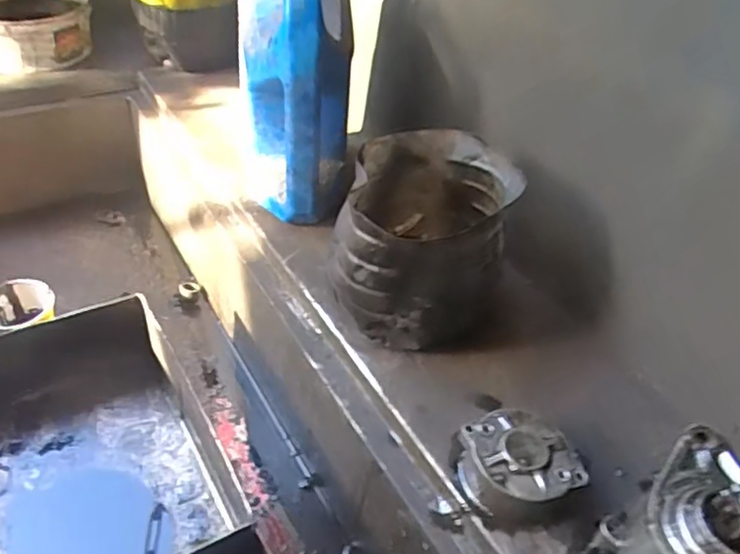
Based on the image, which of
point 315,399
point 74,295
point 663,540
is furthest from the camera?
point 74,295

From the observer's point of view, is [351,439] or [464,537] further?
[351,439]

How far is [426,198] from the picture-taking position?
66.4 cm

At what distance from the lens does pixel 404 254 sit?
20.46 inches

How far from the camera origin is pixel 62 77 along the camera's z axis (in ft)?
3.120

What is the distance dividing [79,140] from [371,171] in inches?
24.38

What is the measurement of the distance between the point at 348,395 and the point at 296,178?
0.242 m

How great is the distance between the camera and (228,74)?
0.989 meters

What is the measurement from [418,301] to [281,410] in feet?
0.972

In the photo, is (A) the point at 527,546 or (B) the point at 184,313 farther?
(B) the point at 184,313

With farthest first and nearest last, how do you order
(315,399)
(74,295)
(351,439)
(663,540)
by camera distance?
(74,295) > (315,399) > (351,439) > (663,540)

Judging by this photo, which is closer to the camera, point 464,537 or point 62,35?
point 464,537

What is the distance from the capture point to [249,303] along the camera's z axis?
0.764m

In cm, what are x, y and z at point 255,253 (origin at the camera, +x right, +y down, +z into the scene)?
(-14.1, -2.9, 73.3)

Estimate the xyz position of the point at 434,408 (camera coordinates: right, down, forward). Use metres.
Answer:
(0.057, 0.119, 0.573)

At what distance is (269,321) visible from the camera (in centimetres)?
71.4

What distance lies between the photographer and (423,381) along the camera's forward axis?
1.937 ft

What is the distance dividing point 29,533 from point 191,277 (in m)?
0.421

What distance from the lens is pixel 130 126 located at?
992mm

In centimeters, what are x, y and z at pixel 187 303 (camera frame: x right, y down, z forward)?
(-27.7, 4.0, 90.7)

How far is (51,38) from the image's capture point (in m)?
0.911

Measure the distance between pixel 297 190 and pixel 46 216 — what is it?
553mm

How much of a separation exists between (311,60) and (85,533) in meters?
0.542
